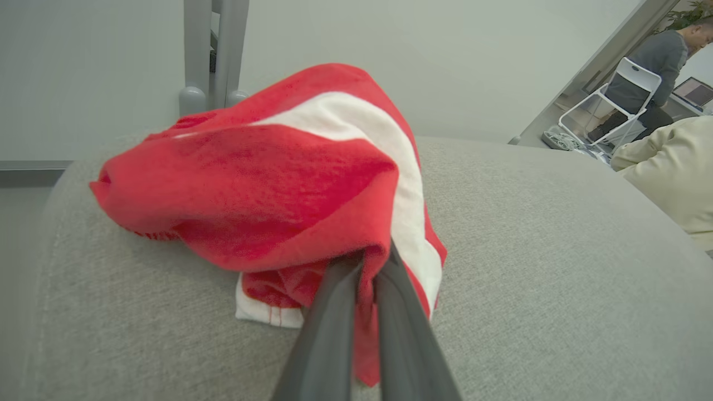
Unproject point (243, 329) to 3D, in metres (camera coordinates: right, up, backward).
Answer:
(-0.060, -0.058, -0.145)

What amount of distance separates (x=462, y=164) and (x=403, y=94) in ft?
1.32

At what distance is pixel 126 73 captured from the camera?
415 millimetres

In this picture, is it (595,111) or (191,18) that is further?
(595,111)

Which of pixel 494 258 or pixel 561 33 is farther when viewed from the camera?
pixel 561 33

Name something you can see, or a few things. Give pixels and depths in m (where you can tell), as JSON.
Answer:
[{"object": "white folding chair", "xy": [618, 94], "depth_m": 2.277}, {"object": "cream sleeve", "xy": [668, 172]}, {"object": "red shorts", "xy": [267, 177]}, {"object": "grey seat", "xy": [556, 250], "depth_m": 0.283}, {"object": "person", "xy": [663, 44]}]

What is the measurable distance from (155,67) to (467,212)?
51.3 centimetres

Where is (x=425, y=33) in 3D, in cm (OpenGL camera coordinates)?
(14.3, 38.8, -56.1)

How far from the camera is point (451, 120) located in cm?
79.7

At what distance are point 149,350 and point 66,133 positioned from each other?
54.2cm

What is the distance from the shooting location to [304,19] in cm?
46.0

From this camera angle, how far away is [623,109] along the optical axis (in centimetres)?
224.9

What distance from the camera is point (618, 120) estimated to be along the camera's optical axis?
239.7cm

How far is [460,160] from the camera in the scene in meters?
0.34

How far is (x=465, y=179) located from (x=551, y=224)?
114 mm

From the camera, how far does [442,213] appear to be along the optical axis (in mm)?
253

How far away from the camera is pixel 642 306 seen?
271 millimetres

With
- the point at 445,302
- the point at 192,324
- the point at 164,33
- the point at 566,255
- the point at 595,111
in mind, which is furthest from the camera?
the point at 595,111
